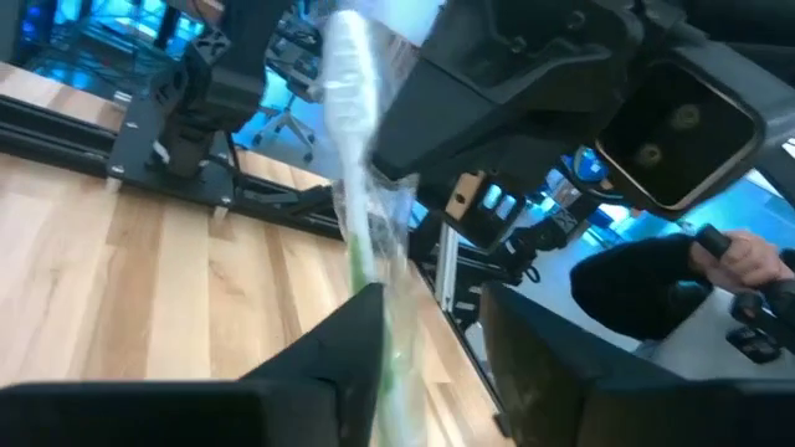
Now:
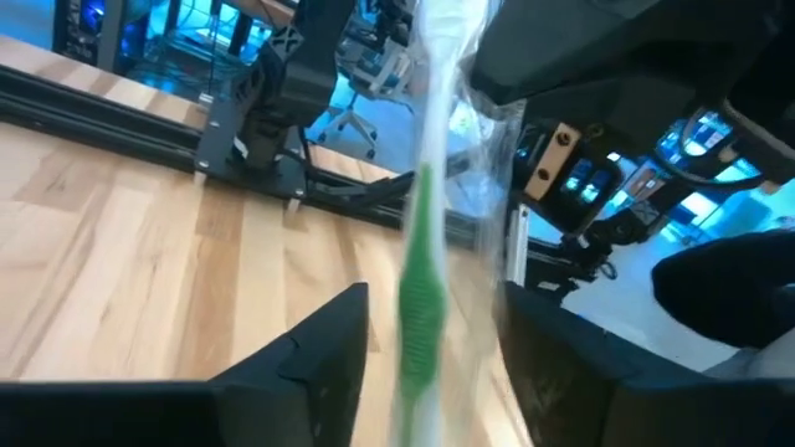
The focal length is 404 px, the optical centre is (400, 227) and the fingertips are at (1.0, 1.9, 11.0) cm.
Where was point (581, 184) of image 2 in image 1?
[495, 205]
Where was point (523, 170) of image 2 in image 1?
[444, 192]
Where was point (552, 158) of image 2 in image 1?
[466, 185]
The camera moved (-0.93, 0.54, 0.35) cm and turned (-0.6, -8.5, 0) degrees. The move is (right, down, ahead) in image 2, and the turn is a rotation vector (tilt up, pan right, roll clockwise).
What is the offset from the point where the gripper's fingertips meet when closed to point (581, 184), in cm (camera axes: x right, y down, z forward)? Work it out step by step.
Match in image 1: (495, 205)
Lens distortion: small, but the point shifts too little to triangulate reliably
Depth: about 17.2 cm
Right of the camera = (x - centre x) * depth / focal length = (581 - 400) * 17.2 / 404 = 7.7 cm
Down from the camera = (y - centre y) * depth / focal length = (184 - 227) * 17.2 / 404 = -1.8 cm
Offset = (right, down, depth) - fingertips = (7.7, -1.8, 17.2) - (1.0, 1.9, 11.0) = (6.7, -3.7, 6.2) cm
Between the fingers? no
